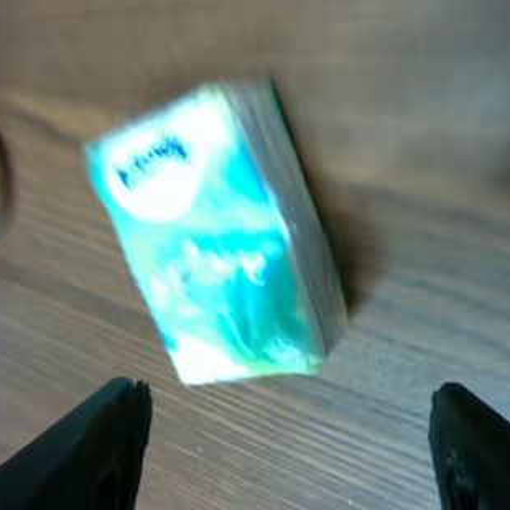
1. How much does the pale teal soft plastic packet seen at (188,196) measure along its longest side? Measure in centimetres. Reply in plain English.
Maybe 7.1 centimeters.
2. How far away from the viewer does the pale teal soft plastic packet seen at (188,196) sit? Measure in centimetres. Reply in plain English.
Somewhere near 13.1 centimeters.
